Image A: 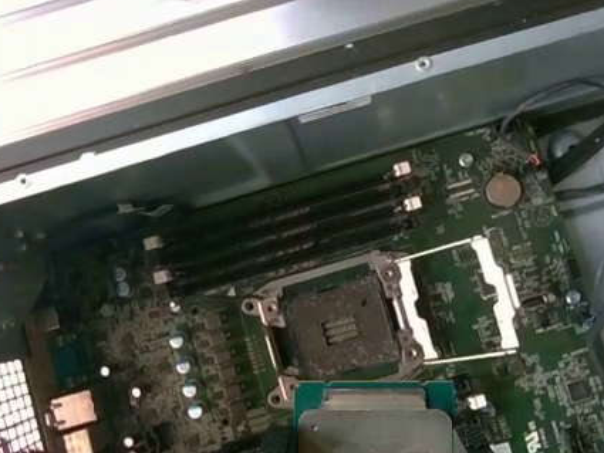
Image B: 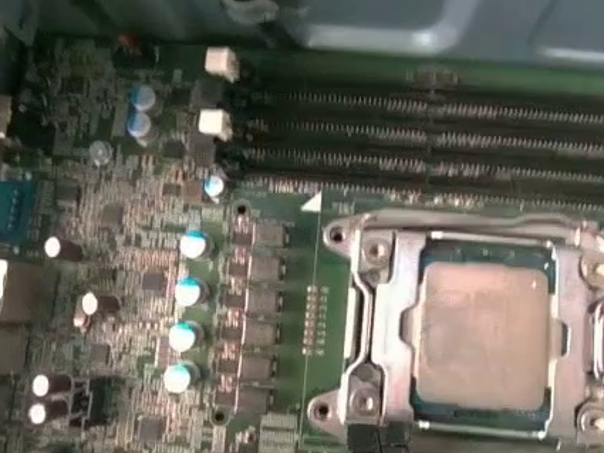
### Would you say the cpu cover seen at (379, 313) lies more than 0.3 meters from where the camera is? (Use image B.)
no

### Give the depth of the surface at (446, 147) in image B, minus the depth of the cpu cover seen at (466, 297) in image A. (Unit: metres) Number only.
-0.138

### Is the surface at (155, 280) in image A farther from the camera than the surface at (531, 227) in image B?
yes

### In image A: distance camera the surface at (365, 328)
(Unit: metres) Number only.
0.321

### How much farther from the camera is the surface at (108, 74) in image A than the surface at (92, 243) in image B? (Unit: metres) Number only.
0.186

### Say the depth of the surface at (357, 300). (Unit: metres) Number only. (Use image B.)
0.176

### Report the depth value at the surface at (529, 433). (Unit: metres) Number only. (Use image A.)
0.311

